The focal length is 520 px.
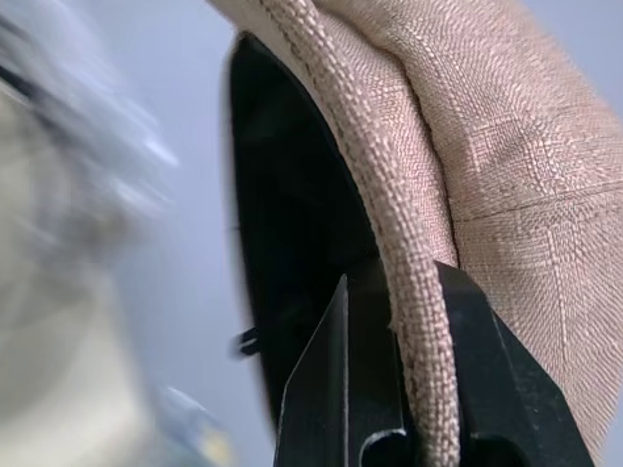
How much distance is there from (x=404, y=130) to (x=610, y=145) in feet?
0.141

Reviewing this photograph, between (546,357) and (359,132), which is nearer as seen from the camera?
(359,132)

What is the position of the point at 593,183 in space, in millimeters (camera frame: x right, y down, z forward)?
(53, -9, 97)

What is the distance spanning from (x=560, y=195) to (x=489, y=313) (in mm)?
39

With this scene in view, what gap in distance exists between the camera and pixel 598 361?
0.102 meters

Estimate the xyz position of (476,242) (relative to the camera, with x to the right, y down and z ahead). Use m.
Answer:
(0.032, 0.002, 0.101)

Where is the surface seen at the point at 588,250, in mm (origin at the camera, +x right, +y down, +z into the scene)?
(53, 3, 98)

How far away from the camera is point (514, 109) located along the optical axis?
10.1 centimetres

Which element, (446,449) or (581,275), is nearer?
(446,449)

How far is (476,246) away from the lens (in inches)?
3.97

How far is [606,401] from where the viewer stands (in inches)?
4.16

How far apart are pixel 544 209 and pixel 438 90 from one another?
32 millimetres

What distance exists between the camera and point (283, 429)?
58 mm

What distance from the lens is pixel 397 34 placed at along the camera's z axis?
0.357ft

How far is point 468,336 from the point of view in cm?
6.5

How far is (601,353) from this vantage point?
10.2cm

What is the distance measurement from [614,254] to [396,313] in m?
0.061

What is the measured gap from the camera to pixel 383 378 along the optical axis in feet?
0.199

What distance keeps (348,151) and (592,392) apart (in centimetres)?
7.6

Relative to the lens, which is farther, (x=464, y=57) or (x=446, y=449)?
(x=464, y=57)
